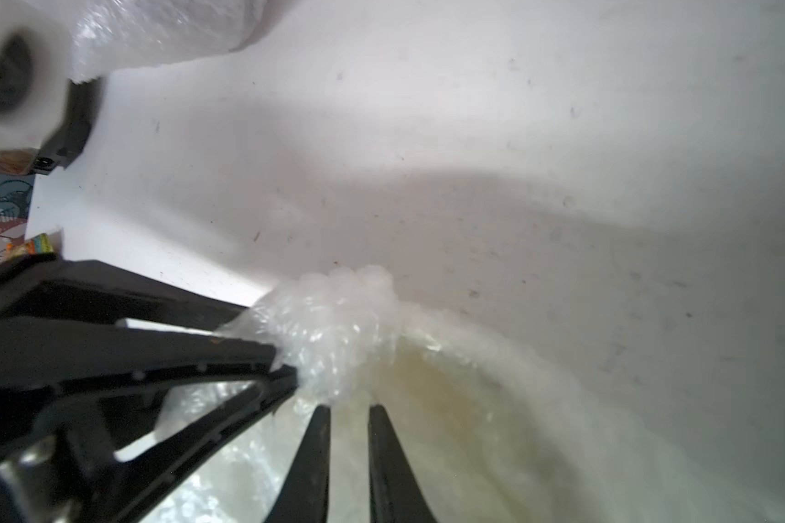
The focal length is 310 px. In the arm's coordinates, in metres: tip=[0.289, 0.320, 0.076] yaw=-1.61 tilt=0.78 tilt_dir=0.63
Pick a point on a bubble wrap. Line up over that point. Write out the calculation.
Bubble wrap: at (138, 20)
Spot straight below the gripper: (414, 375)
Offset right in the picture ≈ -0.128 m
Offset up in the picture ≈ 0.172 m
Picture right, in the arm's axes = (cos(yaw), sin(yaw)) = (cos(-1.61), sin(-1.61)) = (-0.039, -0.999)
Picture up, in the arm's axes = (-sin(yaw), cos(yaw)) = (0.999, -0.039)
Move = offset right · picture right + offset up · picture up = -0.128 · (-0.039, -0.999) + 0.172 · (0.999, -0.039) = (0.177, 0.121) m
Goal = tip + move = (0.289, 0.320) + (0.177, 0.121) = (0.466, 0.441) m
Distance to move = √(0.177² + 0.121²) = 0.214 m
Already lined up (within 0.02 m)? 0.214 ≥ 0.02, so no
